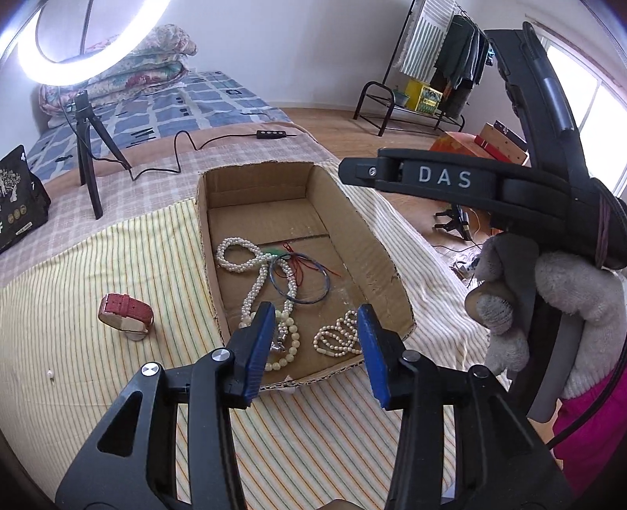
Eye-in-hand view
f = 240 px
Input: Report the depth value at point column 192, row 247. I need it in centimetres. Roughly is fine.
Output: 27 cm.
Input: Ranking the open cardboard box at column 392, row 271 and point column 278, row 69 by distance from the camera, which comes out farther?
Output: Point column 278, row 69.
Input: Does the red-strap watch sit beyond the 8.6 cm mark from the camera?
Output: Yep.
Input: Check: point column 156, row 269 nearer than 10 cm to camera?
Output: Nope.
